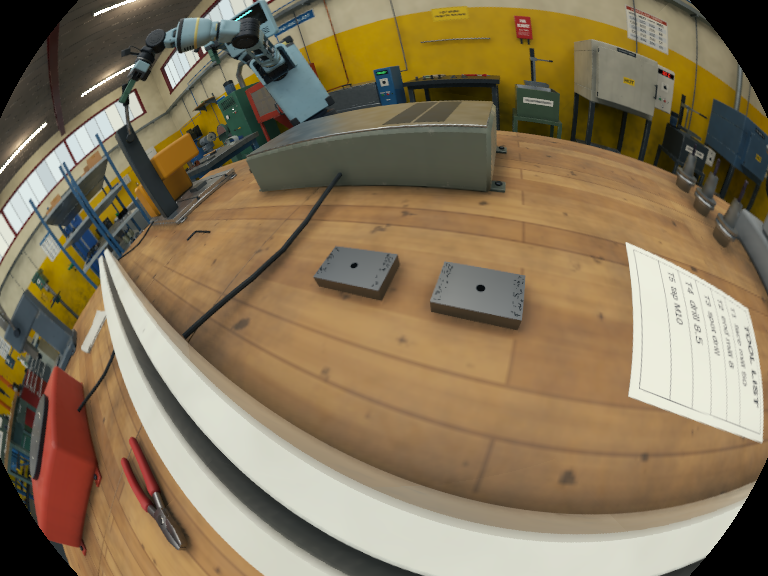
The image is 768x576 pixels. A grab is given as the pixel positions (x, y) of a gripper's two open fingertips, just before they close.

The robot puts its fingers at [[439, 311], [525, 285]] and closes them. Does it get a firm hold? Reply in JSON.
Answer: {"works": false, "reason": "finger_hits_object"}

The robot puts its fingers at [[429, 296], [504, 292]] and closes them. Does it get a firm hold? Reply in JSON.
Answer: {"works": false, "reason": "finger_hits_object"}

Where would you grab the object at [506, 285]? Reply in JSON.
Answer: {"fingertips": [[430, 291], [525, 309]]}

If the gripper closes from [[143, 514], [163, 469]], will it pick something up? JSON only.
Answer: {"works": true}

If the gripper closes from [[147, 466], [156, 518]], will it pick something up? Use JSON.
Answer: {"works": false, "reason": "finger_hits_object"}

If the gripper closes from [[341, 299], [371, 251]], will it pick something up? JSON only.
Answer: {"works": true}

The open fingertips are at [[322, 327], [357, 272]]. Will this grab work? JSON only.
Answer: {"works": false, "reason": "finger_hits_object"}

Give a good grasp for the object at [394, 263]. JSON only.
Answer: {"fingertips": [[339, 303], [369, 248]]}

